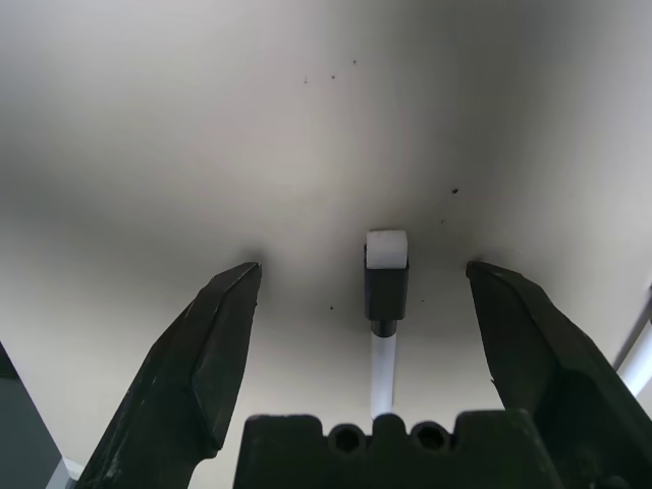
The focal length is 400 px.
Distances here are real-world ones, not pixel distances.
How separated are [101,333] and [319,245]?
12.0 cm

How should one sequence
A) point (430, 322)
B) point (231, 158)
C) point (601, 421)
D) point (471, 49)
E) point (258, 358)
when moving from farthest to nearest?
1. point (258, 358)
2. point (430, 322)
3. point (231, 158)
4. point (471, 49)
5. point (601, 421)

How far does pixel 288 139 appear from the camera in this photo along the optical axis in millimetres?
109

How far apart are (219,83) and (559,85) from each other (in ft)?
0.269

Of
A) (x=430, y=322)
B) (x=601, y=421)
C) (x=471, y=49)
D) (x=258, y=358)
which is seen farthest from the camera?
(x=258, y=358)

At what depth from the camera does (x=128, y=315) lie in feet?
0.558

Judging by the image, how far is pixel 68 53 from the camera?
0.104m

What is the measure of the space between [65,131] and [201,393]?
9.2cm

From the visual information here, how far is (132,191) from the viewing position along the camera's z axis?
12.9cm

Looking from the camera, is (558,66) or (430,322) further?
(430,322)

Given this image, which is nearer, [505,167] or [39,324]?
[505,167]

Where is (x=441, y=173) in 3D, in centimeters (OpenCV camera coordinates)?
(3.3, -1.9, 11.0)

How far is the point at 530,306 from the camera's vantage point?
3.61 inches

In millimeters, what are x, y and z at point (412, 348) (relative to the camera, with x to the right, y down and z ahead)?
(35, 41, 157)

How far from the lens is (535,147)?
10.2 centimetres

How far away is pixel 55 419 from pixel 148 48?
0.250m

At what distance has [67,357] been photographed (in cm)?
20.0

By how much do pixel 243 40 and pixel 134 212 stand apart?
70 millimetres

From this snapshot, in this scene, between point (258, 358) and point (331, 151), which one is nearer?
point (331, 151)

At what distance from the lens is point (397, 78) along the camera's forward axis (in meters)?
0.096

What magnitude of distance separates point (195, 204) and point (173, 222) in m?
0.012

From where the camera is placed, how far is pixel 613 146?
9.9 centimetres

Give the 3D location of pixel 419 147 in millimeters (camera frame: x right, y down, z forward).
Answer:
(26, -26, 106)
